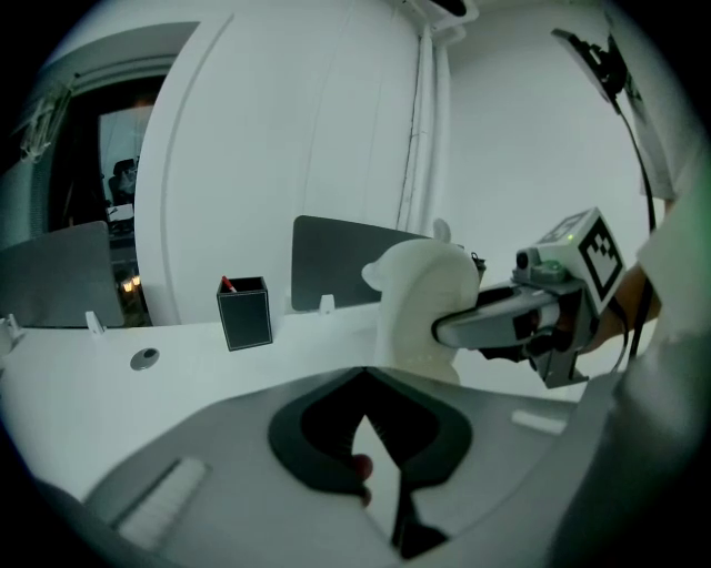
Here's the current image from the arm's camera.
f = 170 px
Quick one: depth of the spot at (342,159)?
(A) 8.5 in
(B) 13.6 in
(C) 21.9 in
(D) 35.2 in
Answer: C
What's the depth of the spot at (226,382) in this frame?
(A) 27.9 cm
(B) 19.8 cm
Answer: B
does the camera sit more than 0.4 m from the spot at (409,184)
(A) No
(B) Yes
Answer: B
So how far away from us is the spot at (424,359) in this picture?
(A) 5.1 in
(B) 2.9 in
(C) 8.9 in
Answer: A
